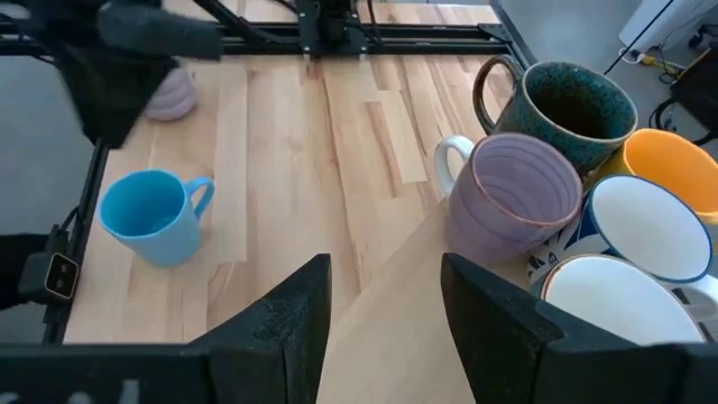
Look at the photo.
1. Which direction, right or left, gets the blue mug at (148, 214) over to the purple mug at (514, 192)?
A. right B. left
A
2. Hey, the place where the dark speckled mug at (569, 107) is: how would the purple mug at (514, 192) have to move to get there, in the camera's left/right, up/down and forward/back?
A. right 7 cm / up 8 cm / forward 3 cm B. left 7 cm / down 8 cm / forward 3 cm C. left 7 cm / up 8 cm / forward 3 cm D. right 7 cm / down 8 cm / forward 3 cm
A
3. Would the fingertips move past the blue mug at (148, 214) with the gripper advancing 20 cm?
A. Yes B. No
B
